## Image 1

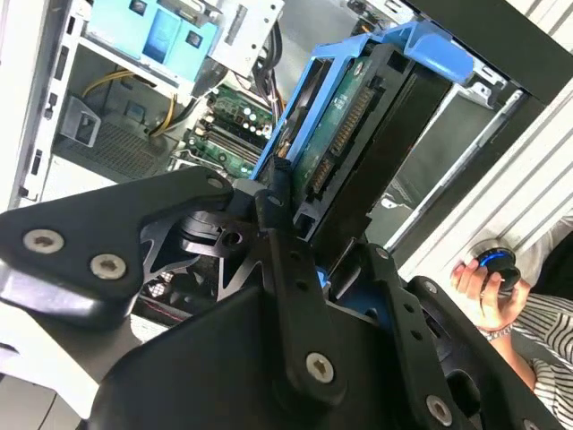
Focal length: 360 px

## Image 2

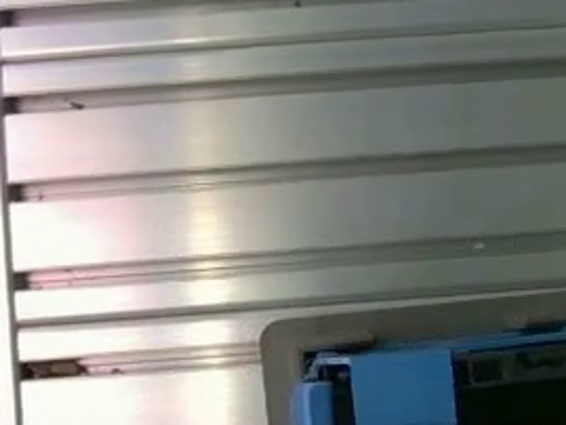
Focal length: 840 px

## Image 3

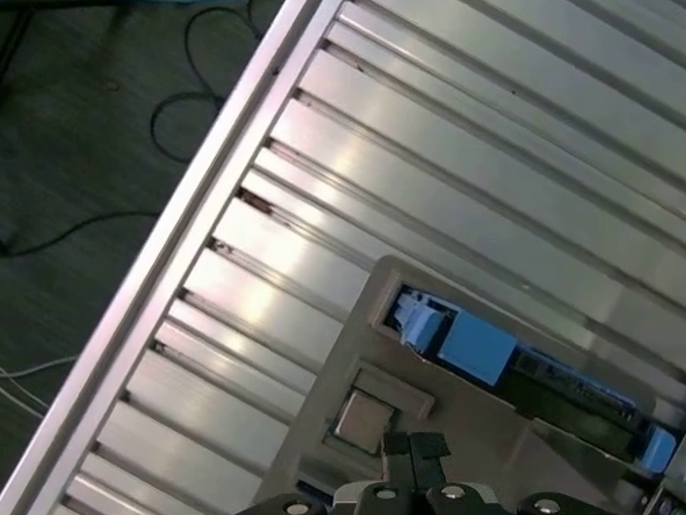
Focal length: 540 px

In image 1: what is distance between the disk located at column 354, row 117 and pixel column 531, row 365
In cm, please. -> ~78.2 cm
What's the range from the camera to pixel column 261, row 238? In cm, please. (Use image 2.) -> ~37.9 cm
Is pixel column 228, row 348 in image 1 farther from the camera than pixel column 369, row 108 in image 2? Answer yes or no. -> no
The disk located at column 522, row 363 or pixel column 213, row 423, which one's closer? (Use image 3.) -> the disk located at column 522, row 363
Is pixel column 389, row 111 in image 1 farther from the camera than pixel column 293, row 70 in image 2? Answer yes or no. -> no
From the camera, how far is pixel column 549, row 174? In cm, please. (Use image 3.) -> ~37.2 cm
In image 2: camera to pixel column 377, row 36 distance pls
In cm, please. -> ~38.9 cm
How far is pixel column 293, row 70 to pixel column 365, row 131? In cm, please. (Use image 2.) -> ~4.3 cm
